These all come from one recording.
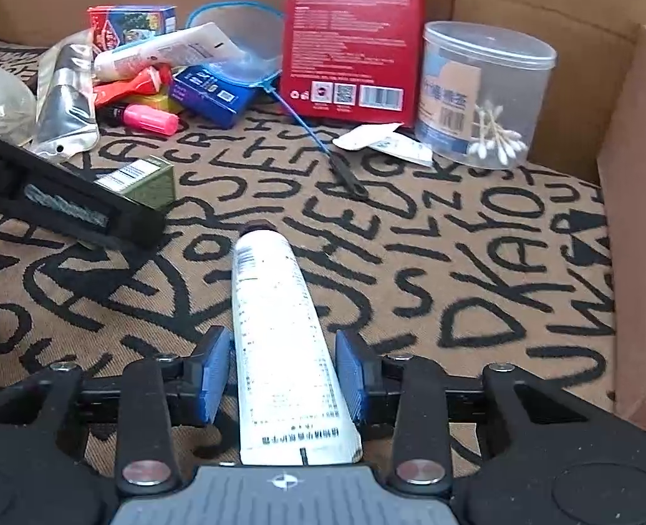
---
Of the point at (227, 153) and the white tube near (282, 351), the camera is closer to the white tube near (282, 351).
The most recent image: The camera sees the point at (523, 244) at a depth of twenty-four centimetres.
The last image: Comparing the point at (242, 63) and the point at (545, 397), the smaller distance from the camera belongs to the point at (545, 397).
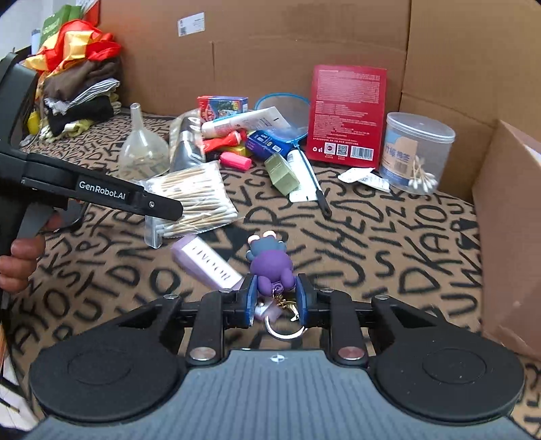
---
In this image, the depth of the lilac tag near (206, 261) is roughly eighteen centimetres.
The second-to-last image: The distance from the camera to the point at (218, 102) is thirty-two centimetres.
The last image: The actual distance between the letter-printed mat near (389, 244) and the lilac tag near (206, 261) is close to sixteen centimetres.
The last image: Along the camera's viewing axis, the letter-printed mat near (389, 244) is twenty-two centimetres out.
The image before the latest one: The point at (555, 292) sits twenty-one centimetres from the camera.
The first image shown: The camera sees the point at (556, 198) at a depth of twenty-eight centimetres.
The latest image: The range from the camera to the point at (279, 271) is twelve centimetres.
